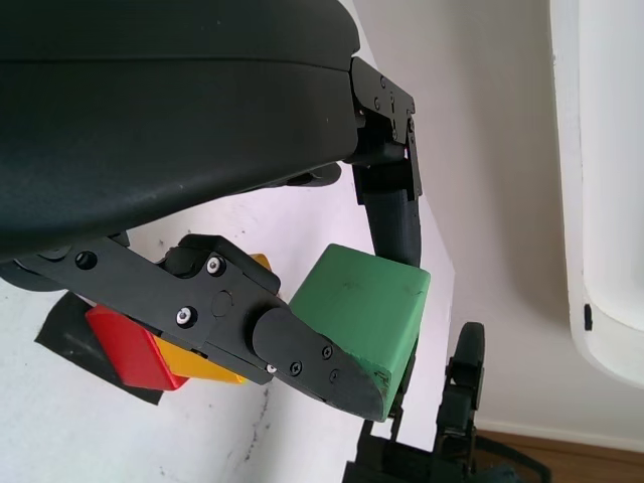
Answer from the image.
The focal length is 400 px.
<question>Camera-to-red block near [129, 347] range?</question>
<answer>About 20.7 centimeters.</answer>
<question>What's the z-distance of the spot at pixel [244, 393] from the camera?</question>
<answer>About 32.1 centimeters.</answer>
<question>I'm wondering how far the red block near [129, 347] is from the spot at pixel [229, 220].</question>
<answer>About 12.5 centimeters.</answer>
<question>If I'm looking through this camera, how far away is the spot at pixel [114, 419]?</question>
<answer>About 22.3 centimeters.</answer>
